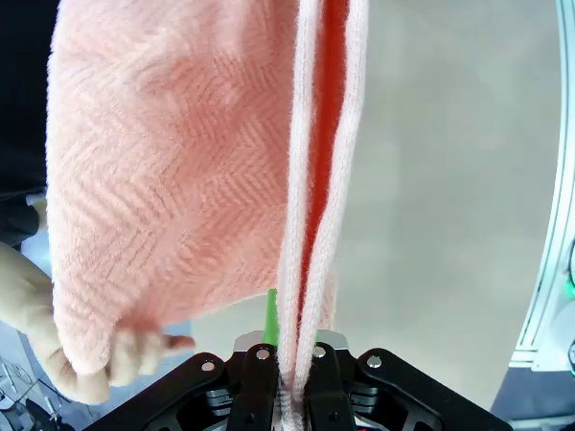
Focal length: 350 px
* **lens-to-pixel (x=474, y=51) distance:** 399mm
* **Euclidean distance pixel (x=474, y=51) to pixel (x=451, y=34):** 40mm
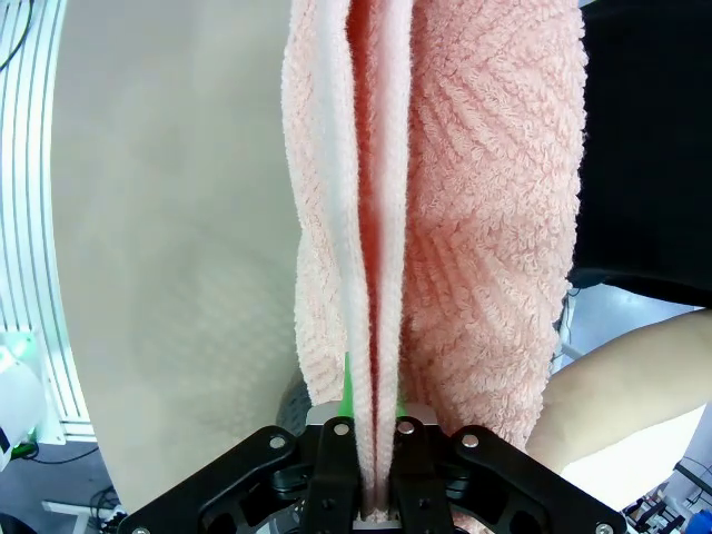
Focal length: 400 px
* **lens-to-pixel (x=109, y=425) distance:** 485mm
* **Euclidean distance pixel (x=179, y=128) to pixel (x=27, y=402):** 545mm
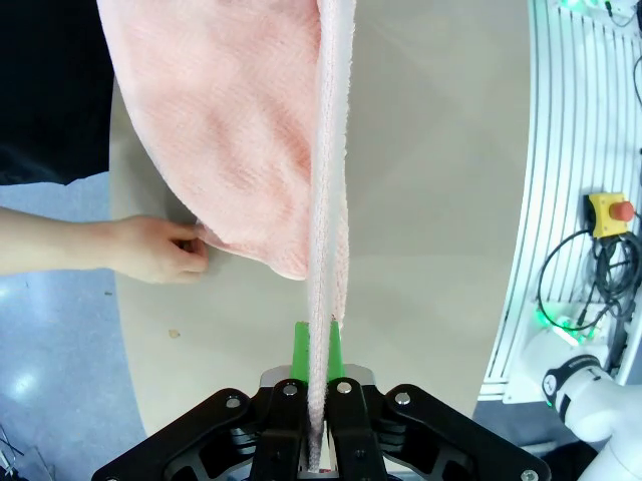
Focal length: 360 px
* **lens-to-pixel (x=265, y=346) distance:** 524mm
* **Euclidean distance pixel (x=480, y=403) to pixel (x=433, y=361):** 1482mm
